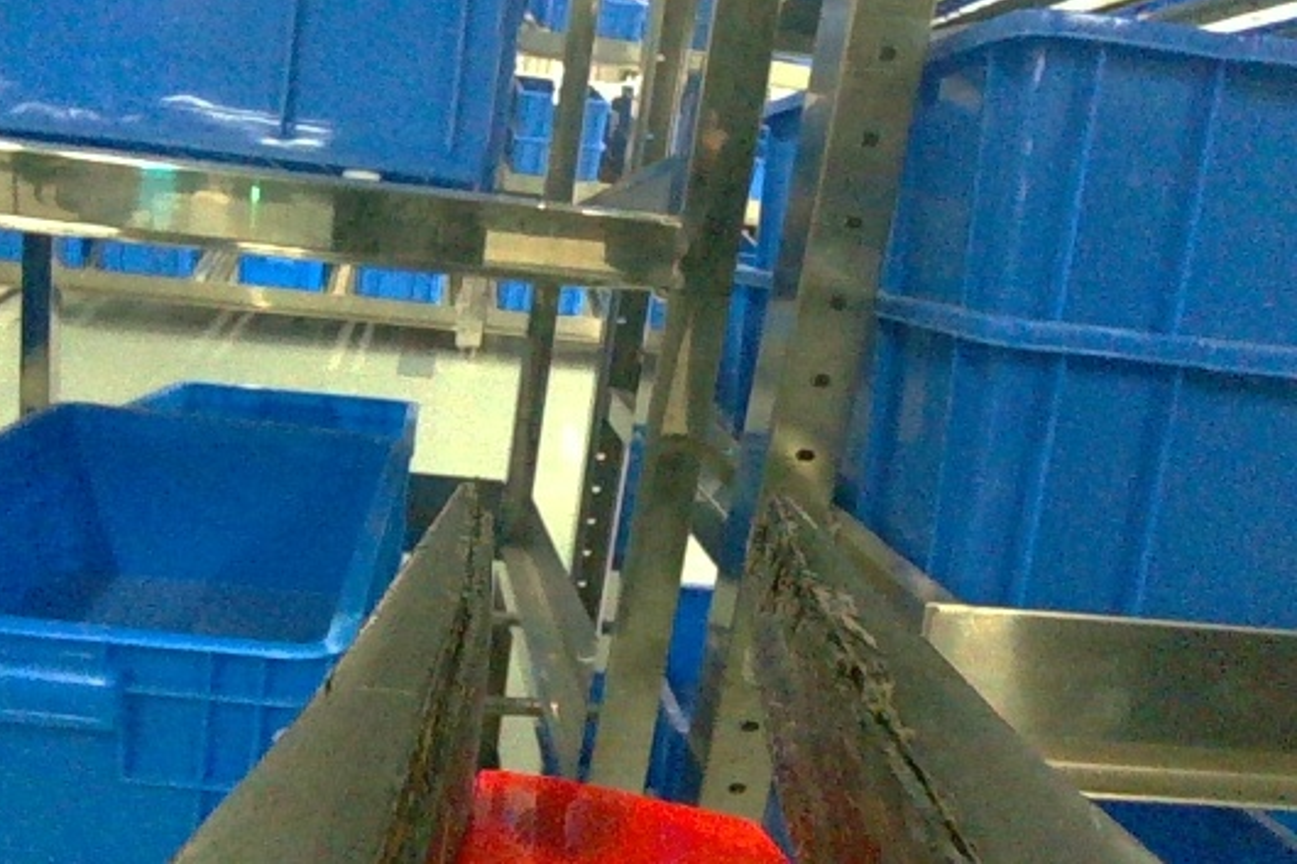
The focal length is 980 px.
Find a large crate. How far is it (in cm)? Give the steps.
Position in the image: (1082, 446)
Opposite edges: (1067, 607), (1114, 21)
Apparent size = √((1114 − 1067)² + (607 − 21)²) = 588 px
Real size ≈ 31.1 cm
Depth = focal length × real size ÷ apparent size = 980 × 31.1 ÷ 588 = 51.8 cm
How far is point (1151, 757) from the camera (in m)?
0.533
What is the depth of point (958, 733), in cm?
6.8
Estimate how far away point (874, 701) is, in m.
0.070
